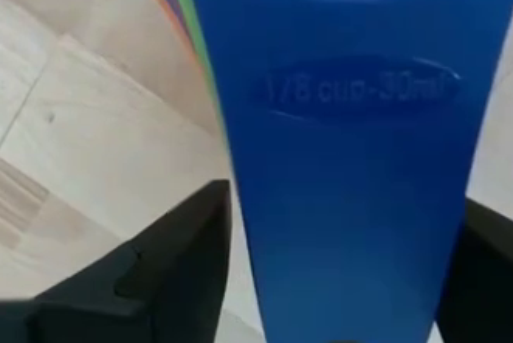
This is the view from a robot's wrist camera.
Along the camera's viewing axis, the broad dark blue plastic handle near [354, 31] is 6.1 centimeters out.
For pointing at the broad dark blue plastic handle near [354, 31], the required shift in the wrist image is up.
